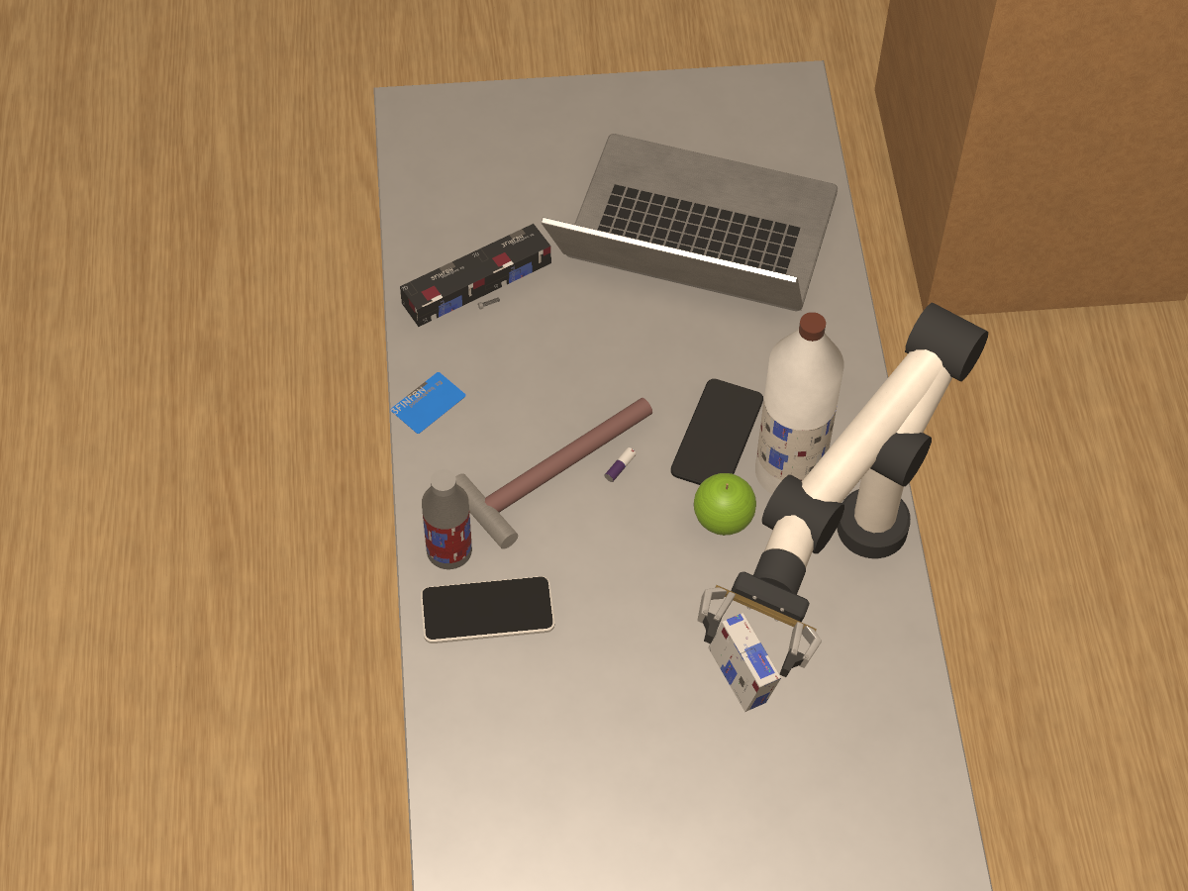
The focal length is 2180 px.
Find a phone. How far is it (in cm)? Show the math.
Pixel: (487, 609)
Edge pixels: (423, 615), (552, 603)
Size in the image = √((552 - 423)² + (615 - 603)²) = 130 px
Actual size ≈ 15.6 cm
Depth = focal length × actual size / size in the image = 2180 × 15.6 / 130 = 261.6 cm
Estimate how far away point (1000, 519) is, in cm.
367.8
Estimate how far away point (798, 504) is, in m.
2.522
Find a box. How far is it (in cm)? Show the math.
Pixel: (743, 662)
Edge pixels: (721, 623), (766, 701)
Size in the image = √((766 - 721)² + (701 - 623)²) = 90 px
Actual size ≈ 10.0 cm
Depth = focal length × actual size / size in the image = 2180 × 10.0 / 90 = 242.2 cm
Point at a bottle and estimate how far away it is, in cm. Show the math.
Pixel: (798, 403)
Edge pixels: (765, 399), (835, 408)
Size in the image = √((835 - 765)² + (408 - 399)²) = 71 px
Actual size ≈ 8.4 cm
Depth = focal length × actual size / size in the image = 2180 × 8.4 / 71 = 257.9 cm
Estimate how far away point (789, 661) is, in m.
2.440
